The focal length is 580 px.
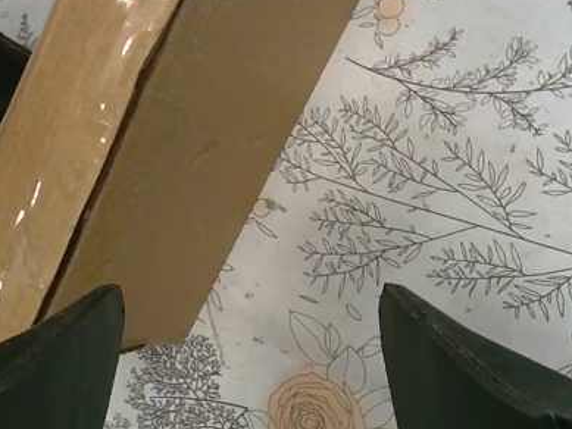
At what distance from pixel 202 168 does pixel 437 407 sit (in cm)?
11.9

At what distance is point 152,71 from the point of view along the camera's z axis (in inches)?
6.05

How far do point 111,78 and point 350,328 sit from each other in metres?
0.127

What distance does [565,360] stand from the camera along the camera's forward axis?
19.1 centimetres

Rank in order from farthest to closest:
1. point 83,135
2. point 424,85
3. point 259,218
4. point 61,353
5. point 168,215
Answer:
point 259,218
point 424,85
point 168,215
point 83,135
point 61,353

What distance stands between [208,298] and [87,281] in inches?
3.25

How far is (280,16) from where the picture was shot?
0.622 feet

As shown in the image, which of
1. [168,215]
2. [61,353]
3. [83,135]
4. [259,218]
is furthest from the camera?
[259,218]

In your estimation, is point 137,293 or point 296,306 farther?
point 296,306

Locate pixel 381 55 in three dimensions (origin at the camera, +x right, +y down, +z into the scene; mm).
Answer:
(36, -61, 224)

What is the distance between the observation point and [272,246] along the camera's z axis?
0.779ft

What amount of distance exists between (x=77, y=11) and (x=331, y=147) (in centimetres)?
10.8

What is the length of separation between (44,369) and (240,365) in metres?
0.153

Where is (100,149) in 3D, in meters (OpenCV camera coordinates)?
(-0.050, -0.018, 0.154)

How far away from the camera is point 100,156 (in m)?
0.154

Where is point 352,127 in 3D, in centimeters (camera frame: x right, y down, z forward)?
(2.5, -3.4, 22.7)

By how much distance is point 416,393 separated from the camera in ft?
0.387

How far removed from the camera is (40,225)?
0.533 feet

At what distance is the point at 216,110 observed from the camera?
0.187m

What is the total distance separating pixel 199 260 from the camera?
0.226 m

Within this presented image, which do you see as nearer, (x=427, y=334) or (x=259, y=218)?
(x=427, y=334)

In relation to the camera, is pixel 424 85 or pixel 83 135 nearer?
pixel 83 135

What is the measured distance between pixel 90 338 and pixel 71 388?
0.047 feet
